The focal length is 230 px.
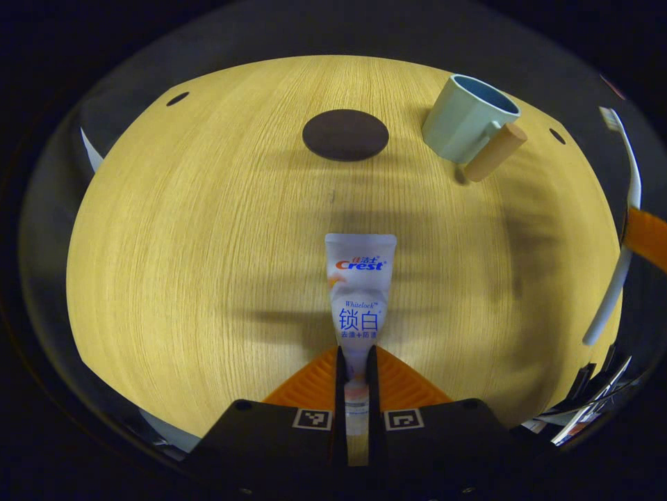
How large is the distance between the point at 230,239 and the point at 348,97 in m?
0.26

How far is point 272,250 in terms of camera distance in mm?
188

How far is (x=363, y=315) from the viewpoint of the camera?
0.420ft

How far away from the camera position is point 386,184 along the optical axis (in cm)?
20.2

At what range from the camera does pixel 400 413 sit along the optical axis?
0.198ft

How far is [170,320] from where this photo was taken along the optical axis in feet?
0.57

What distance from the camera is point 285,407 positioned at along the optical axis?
0.07m

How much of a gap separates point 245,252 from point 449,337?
203mm

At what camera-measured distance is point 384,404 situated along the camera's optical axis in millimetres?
74

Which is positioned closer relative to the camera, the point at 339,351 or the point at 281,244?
the point at 339,351

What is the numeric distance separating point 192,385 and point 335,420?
199 millimetres

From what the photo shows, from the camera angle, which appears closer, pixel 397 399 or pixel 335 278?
pixel 397 399

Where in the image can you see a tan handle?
(495, 151)

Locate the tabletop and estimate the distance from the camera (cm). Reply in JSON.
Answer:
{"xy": [189, 278], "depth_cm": 18.5}

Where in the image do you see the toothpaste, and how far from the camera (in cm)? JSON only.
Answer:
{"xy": [360, 293], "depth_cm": 13.0}

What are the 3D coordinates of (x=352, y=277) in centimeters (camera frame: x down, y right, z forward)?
(1.8, 1.1, 13.2)

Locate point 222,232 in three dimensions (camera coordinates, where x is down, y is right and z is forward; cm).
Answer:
(-2.0, -10.7, 19.4)

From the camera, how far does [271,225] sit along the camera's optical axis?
7.64 inches

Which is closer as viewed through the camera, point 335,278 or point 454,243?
point 335,278

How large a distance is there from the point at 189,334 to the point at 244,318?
7.2cm
